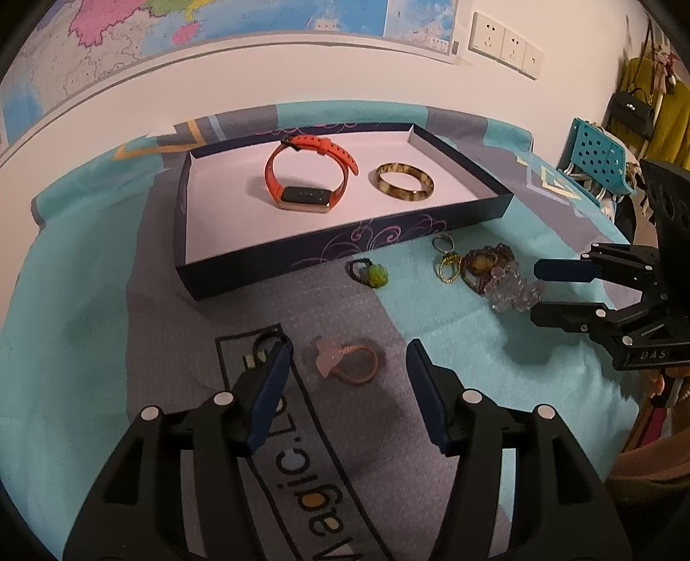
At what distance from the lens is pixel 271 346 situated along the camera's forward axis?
0.456 ft

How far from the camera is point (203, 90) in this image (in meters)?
0.25

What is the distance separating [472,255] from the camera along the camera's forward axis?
19.6 cm

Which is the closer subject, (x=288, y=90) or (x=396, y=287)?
(x=396, y=287)

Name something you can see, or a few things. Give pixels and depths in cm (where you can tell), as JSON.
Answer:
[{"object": "teal chair", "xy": [599, 159]}, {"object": "orange watch", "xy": [308, 177], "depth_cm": 24.9}, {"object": "dark blue box", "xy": [268, 266], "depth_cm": 15.7}, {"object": "pink cord bracelet", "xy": [349, 360]}, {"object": "clear bead bracelet", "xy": [512, 286]}, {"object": "green charm", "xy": [374, 276], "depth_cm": 16.8}]

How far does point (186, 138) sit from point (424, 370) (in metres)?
0.37

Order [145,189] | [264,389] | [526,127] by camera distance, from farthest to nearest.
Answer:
[526,127] > [145,189] > [264,389]

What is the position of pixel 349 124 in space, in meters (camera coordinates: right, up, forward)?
(0.003, 0.194, 0.291)

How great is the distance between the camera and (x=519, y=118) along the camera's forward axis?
46.1cm

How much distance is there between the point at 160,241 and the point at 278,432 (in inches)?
6.89

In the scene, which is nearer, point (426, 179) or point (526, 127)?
point (426, 179)

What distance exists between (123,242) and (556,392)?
1.203 ft

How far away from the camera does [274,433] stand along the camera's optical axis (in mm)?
109

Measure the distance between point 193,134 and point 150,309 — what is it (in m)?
0.26

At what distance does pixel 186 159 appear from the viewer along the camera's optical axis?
211mm

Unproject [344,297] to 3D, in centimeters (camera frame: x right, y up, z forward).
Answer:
(-0.1, -1.2, 16.5)

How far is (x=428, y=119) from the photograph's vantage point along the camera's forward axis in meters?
0.39

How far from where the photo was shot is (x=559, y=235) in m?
0.25
